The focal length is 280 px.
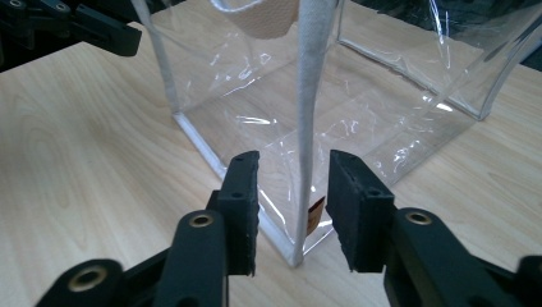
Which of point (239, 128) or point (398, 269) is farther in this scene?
point (239, 128)

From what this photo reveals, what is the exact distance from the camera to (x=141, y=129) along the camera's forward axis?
29.2 cm

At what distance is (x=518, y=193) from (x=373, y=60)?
0.207 metres

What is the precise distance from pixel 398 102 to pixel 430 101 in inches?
1.35

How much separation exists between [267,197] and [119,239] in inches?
4.81

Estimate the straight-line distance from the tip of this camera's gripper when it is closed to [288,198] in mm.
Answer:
125

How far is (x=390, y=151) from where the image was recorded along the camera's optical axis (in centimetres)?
26.0

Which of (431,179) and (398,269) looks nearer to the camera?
(398,269)

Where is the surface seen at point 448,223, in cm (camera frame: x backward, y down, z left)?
(-21.5, 5.4, -13.8)

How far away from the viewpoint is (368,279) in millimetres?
192

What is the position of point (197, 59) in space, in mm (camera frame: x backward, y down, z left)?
(-366, -125, 96)

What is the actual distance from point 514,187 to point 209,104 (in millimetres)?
297

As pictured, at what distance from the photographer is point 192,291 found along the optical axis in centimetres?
5.0

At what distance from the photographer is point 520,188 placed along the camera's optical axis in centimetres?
23.1

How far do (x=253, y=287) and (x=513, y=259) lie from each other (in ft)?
0.609

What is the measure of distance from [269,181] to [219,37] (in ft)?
0.833

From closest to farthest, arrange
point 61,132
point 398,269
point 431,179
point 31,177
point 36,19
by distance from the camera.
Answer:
1. point 398,269
2. point 36,19
3. point 431,179
4. point 31,177
5. point 61,132

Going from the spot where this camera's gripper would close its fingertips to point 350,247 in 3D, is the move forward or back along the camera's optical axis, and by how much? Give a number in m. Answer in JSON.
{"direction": "back", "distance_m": 0.029}

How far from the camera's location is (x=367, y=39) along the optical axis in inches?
14.93

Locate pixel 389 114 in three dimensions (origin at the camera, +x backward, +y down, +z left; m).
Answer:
(-0.289, -0.041, -0.124)

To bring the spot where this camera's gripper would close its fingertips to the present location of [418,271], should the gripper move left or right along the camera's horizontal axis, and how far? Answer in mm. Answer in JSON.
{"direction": "right", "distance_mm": 22}

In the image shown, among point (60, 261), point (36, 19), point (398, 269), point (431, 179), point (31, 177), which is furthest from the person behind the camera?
point (31, 177)

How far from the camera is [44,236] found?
0.223 metres

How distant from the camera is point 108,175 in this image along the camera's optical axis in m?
0.257

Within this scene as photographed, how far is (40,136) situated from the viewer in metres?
0.294

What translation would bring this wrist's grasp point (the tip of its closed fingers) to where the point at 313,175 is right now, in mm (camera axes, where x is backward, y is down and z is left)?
(-135, 13, -30)

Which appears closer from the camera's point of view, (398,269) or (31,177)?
(398,269)
